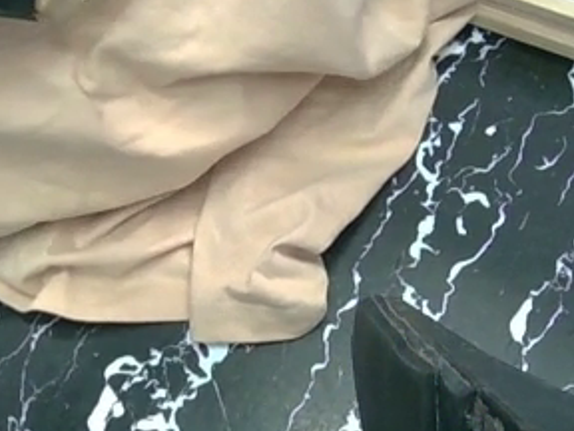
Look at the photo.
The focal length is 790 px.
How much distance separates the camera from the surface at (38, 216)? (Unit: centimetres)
around 44.2 centimetres

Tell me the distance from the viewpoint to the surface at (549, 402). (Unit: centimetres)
around 9.6 centimetres

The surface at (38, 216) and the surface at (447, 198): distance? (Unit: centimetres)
around 24.2 centimetres

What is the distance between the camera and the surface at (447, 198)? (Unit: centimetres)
around 48.1 centimetres

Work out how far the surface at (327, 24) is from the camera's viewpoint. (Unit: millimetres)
around 416 millimetres

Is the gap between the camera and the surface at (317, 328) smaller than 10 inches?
no

